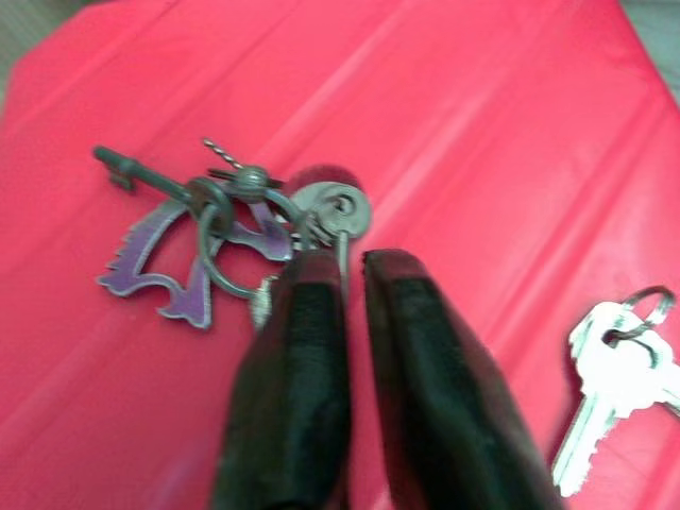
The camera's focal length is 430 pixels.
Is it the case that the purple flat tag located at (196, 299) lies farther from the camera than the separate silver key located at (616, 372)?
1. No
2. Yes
2.
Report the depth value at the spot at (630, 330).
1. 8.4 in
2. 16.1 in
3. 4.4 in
3.
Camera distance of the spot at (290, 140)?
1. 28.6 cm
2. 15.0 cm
2.
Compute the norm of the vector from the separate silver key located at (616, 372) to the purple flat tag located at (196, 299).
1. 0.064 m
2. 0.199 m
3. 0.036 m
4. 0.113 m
4.
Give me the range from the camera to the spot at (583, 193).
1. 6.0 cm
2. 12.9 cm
2.
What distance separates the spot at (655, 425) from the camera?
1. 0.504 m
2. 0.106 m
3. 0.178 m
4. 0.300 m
2.
